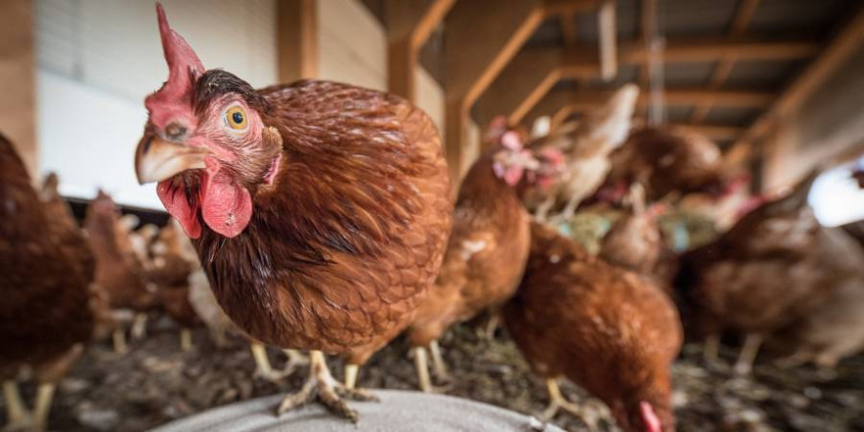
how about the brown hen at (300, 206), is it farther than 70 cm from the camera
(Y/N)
N
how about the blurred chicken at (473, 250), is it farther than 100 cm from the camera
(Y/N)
N
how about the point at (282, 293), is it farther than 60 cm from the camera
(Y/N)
N
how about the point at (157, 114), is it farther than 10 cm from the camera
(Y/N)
Y
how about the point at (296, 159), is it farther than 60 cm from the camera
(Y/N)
N
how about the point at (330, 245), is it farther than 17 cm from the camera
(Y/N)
Y
